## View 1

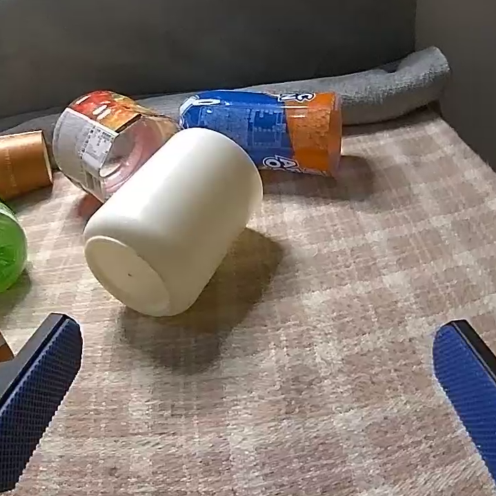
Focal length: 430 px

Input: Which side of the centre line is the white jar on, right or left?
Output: left
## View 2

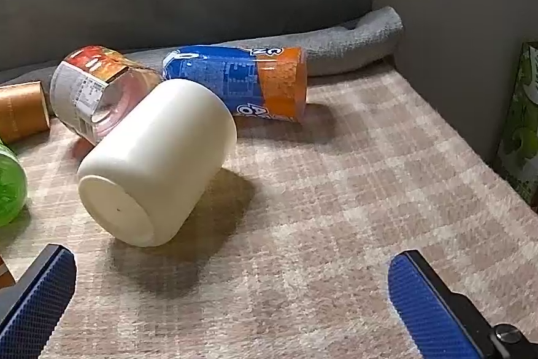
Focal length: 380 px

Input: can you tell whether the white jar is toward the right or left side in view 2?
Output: left
